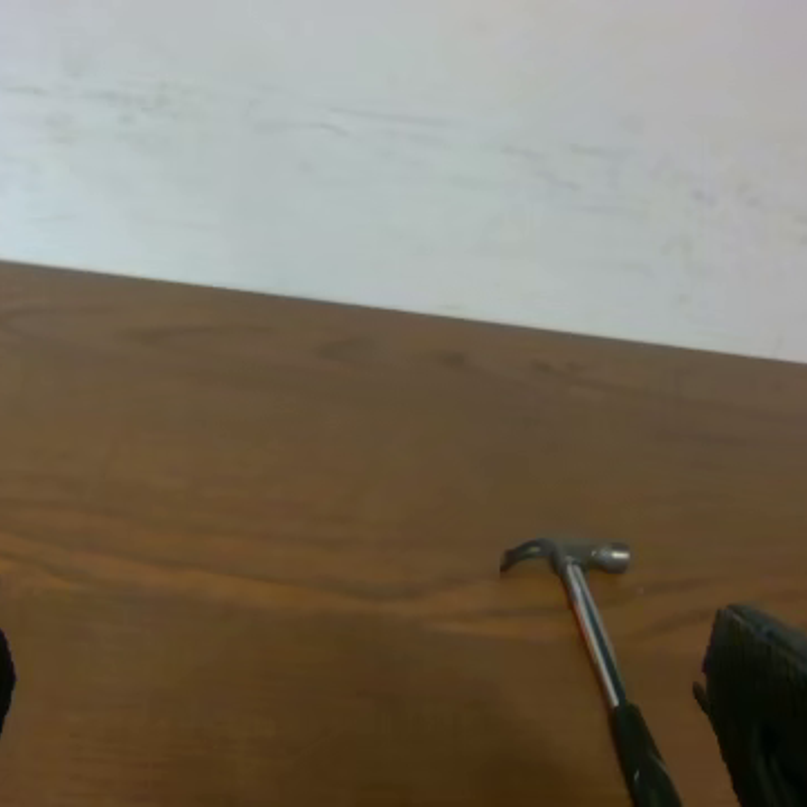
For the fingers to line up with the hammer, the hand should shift 11.1 cm to the right.
